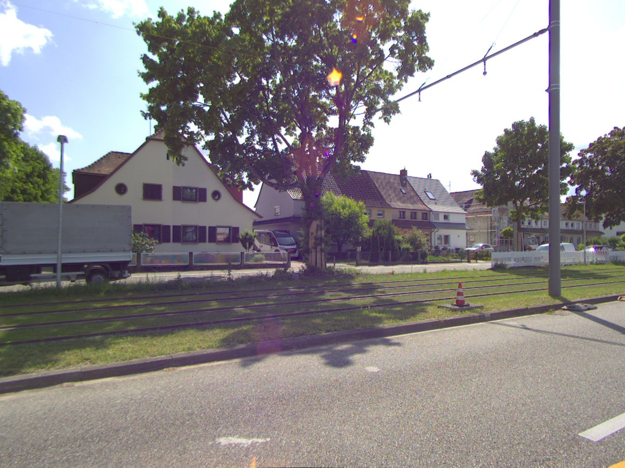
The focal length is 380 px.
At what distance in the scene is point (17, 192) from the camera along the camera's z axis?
34.2 meters

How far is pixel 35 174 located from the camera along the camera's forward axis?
125 ft

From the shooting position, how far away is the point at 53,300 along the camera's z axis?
31.9 ft

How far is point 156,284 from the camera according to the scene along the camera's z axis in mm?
12167

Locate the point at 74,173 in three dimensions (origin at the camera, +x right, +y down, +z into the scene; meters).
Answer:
(-16.11, -3.92, 25.75)

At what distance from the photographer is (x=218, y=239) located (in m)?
29.4

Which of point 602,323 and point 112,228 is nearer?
point 602,323

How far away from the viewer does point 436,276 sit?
17.1 metres

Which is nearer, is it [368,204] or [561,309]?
[561,309]

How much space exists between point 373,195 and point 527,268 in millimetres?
23790

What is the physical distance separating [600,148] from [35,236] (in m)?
43.1

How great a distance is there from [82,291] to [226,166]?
842 cm

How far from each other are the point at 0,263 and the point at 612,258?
3864 centimetres

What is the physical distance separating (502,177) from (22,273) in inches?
1022

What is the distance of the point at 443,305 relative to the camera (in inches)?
337

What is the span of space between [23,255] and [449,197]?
49.3 m

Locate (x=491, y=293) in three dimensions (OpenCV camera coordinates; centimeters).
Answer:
(526, 169, 1141)

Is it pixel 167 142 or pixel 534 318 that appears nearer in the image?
pixel 534 318

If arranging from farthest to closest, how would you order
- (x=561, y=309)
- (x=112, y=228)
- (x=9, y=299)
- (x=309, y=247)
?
1. (x=309, y=247)
2. (x=112, y=228)
3. (x=9, y=299)
4. (x=561, y=309)

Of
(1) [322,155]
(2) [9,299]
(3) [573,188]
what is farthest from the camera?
(3) [573,188]

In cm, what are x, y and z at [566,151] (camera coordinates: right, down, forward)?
(1702, -535, 2621)

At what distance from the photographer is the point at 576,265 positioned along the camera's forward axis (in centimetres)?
2483

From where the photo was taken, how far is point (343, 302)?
972cm
